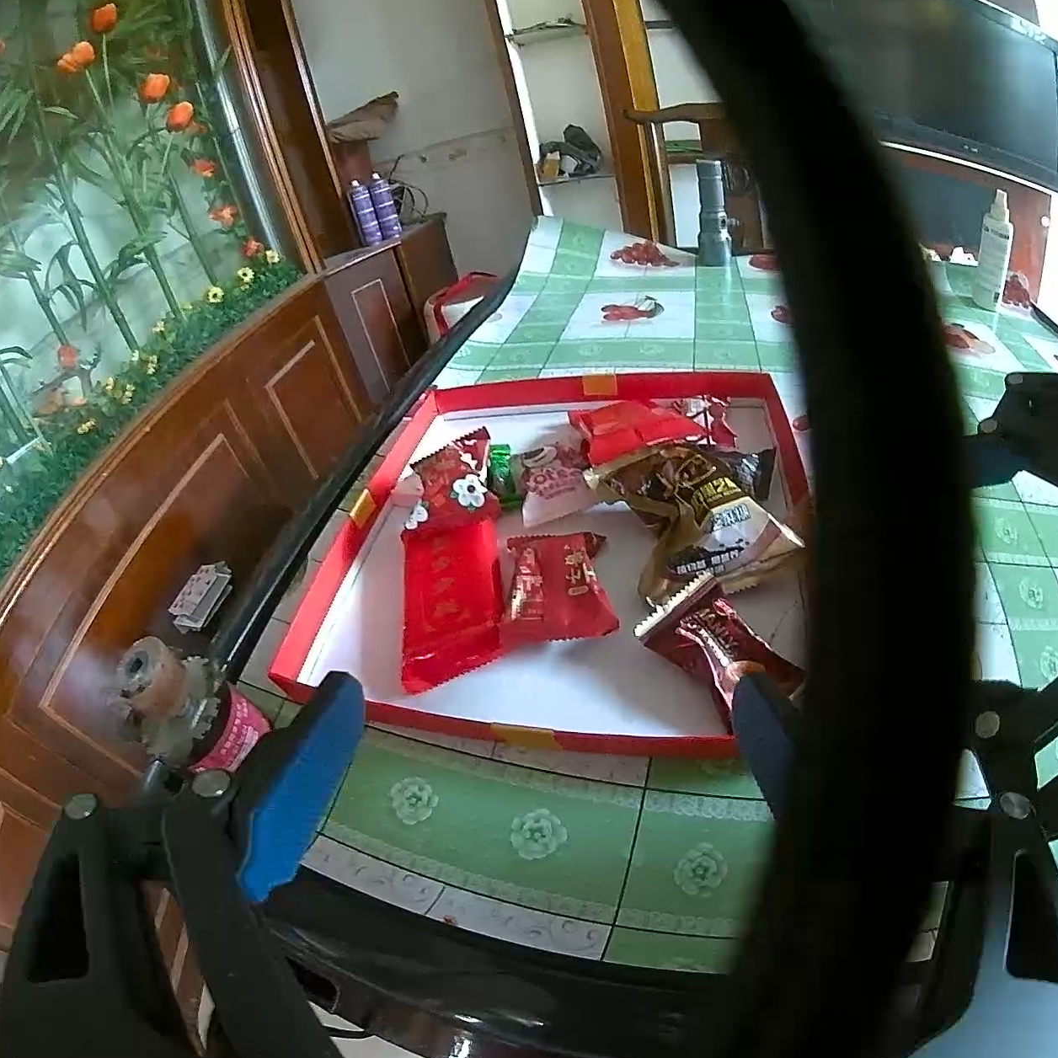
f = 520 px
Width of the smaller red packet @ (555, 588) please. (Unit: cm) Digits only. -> 4.4
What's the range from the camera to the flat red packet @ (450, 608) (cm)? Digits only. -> 24.6
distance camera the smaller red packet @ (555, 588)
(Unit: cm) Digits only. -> 24.0
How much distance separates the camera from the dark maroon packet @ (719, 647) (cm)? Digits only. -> 20.6
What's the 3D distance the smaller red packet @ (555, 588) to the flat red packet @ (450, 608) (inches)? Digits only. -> 2.0
